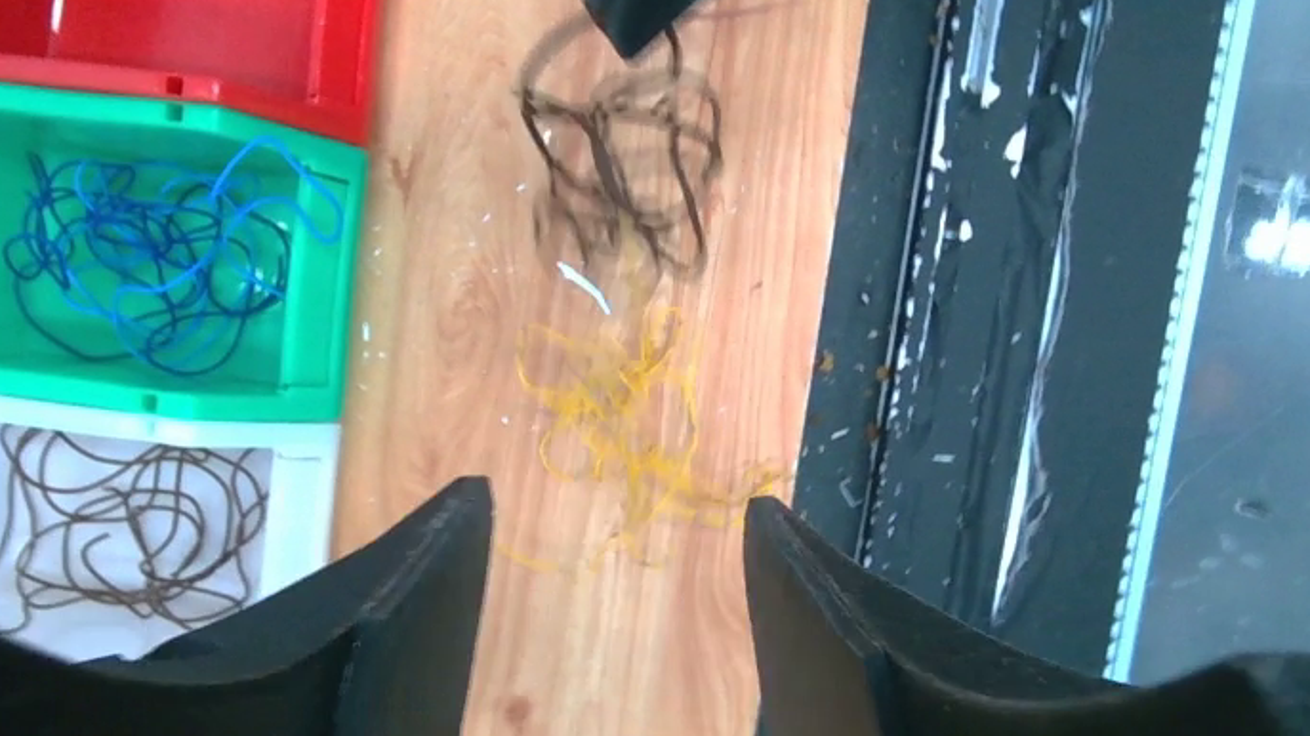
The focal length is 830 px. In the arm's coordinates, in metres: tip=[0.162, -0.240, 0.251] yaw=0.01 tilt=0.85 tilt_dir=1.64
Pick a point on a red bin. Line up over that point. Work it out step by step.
Red bin: pixel (197, 18)
Where the gripper would land: (659, 425)
Offset right in the image ≈ -0.221 m
Offset up in the image ≈ 0.189 m
Image right, in the arm's axes = (cos(yaw), sin(yaw)) = (cos(0.01), sin(0.01)) = (1.000, 0.010)
Image up, in the arm's axes = (-sin(yaw), cos(yaw)) = (-0.010, 1.000)
Move = offset right · image right + offset up · image up = -0.221 · (1.000, 0.010) + 0.189 · (-0.010, 1.000) = (-0.223, 0.187) m
Target = tip + move = (0.162, -0.240) + (-0.223, 0.187) = (-0.061, -0.053) m
Distance to move = √((-0.223)² + 0.187²) = 0.291 m
Lined up to begin with (within 0.02 m)? 0.291 ≥ 0.02, so no
